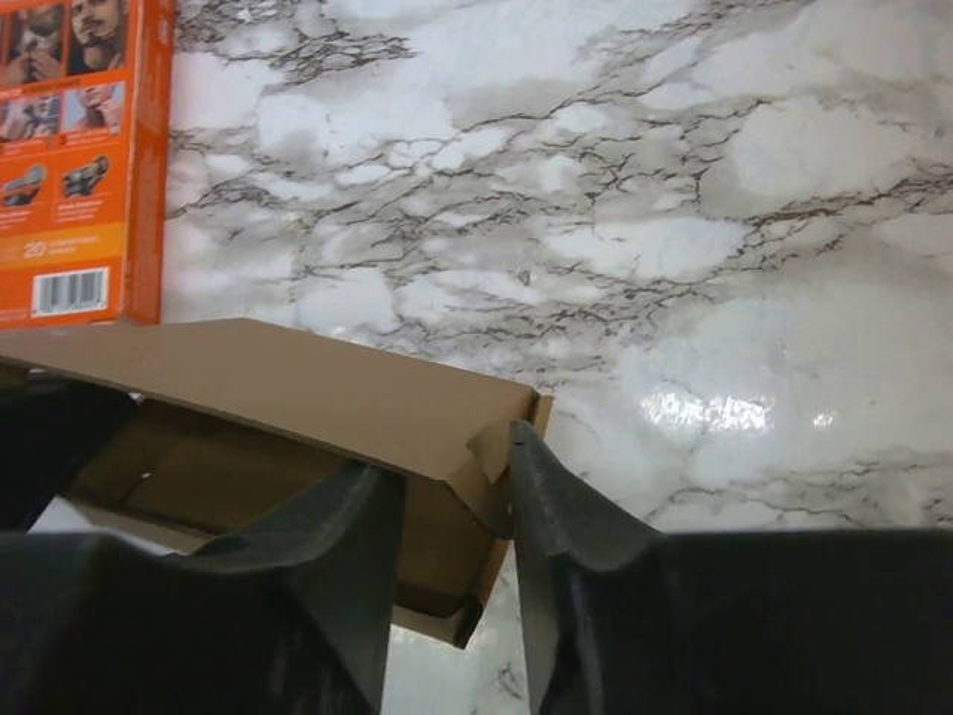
[request] The orange printed razor box at (x=84, y=63) gets reached by a sideways scan starting at the image centre if the scan goes which way, right or left?
[reply] left
[request] From the point of view of a person staring straight into this camera, is the orange printed razor box at (x=84, y=63) toward their right or left?
[reply] right
